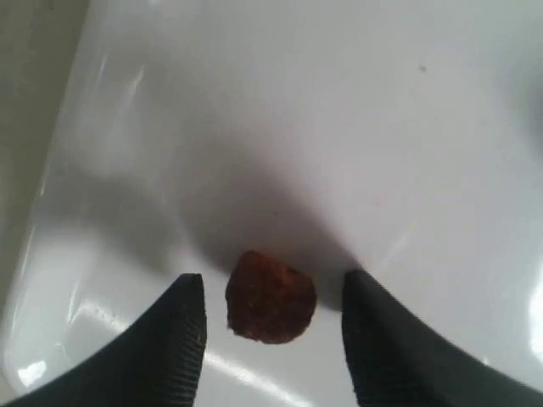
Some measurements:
Guess how far the loose date is from the lens. It may not be in the frame, in which case answer "absent".

10.7 cm

distance from camera to pixel (38, 271)?

13.3 cm

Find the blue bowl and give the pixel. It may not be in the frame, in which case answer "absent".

absent

What's the straight distance from pixel (394, 252) over to pixel (232, 148)?

5.4 cm

